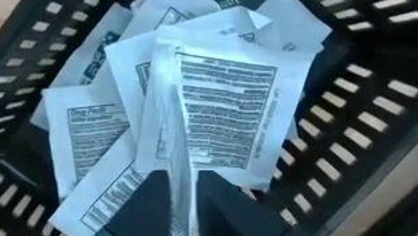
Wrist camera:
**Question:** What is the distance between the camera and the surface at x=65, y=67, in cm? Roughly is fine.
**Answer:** 16 cm

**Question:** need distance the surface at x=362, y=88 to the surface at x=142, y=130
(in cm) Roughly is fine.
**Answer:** 8 cm

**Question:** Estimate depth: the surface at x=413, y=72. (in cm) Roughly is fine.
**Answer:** 15 cm

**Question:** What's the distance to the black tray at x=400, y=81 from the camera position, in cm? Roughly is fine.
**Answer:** 15 cm

